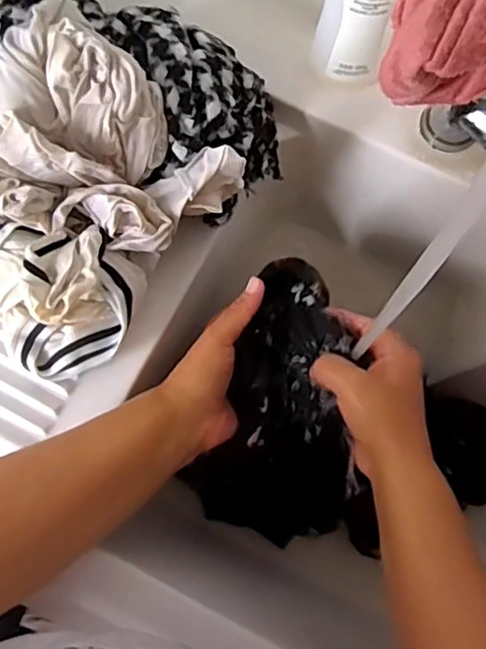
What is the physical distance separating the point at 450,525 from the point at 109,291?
271 mm

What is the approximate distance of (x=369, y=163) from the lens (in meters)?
0.525

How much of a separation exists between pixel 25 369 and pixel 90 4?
0.934ft

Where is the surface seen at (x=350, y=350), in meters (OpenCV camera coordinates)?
(0.076, 0.018, 0.432)

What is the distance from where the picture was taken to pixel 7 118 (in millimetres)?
380

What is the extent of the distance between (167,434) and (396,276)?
30.6 centimetres

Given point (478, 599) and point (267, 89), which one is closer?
point (478, 599)

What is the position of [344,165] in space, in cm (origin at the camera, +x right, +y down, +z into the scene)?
(9.1, -14.3, 53.9)

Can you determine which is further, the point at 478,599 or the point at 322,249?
the point at 322,249

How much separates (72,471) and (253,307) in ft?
0.565

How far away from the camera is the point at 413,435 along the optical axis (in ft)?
1.299

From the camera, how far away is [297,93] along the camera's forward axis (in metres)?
0.493

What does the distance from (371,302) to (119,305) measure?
295 mm

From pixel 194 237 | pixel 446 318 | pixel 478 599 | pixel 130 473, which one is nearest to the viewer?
pixel 478 599

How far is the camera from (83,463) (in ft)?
1.283

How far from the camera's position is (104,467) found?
0.396 meters

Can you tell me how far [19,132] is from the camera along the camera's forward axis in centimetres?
38.4

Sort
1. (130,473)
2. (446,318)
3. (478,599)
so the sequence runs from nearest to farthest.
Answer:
(478,599) < (130,473) < (446,318)

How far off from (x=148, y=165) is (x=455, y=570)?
329 mm

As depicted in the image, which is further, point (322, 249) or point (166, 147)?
point (322, 249)

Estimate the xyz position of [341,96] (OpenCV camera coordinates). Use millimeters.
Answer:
(80, -185, 484)

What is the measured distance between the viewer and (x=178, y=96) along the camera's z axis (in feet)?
1.368

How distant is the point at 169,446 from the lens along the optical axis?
422 millimetres
